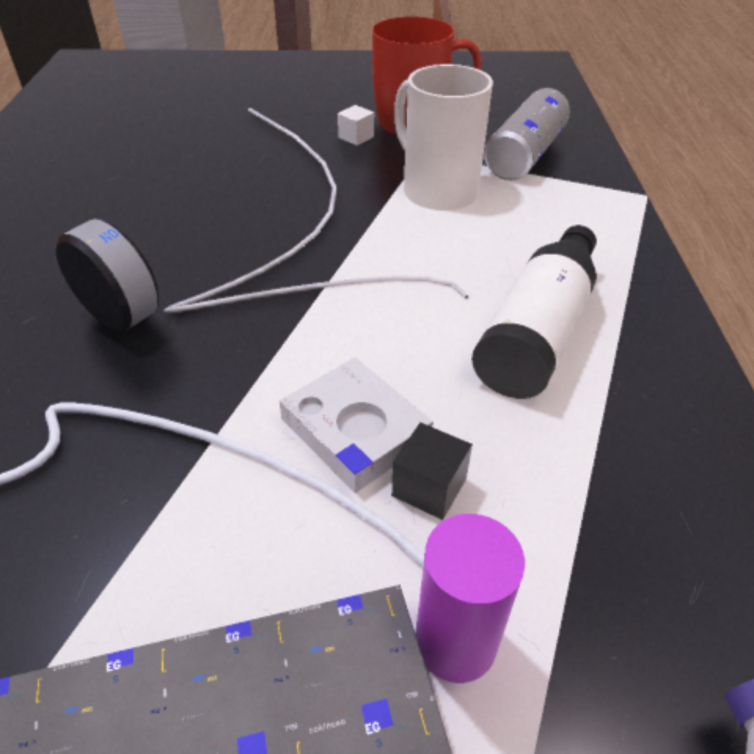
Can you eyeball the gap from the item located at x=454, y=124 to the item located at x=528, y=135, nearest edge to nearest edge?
0.7 in
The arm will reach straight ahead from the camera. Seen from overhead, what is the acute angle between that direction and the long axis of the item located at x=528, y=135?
28 degrees
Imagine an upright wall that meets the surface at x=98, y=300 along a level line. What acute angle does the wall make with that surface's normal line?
90 degrees
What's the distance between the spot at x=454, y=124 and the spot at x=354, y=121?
7.4 in
